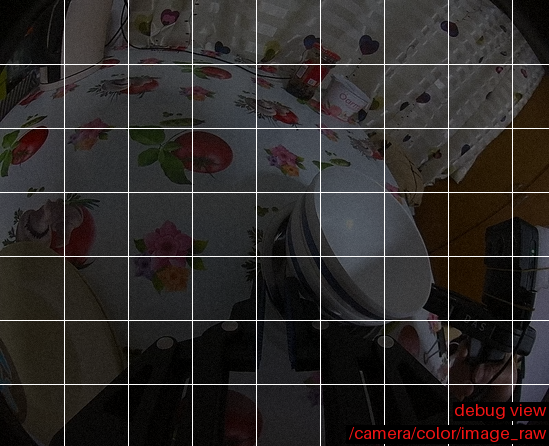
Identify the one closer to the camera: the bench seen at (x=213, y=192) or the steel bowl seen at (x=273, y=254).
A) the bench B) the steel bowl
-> B) the steel bowl
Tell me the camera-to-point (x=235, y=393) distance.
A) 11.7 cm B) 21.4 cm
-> A) 11.7 cm
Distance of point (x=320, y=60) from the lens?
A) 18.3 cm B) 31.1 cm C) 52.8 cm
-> B) 31.1 cm
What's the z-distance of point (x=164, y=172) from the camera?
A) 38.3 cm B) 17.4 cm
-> B) 17.4 cm
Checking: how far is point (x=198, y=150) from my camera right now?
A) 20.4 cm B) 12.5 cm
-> A) 20.4 cm
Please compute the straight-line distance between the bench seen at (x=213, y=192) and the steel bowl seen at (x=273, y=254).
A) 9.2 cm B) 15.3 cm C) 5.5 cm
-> A) 9.2 cm
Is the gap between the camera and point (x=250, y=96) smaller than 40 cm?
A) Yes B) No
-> A) Yes
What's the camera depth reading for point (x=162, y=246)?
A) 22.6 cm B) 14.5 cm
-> B) 14.5 cm
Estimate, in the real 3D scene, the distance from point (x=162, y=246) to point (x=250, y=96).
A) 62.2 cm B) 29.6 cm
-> B) 29.6 cm
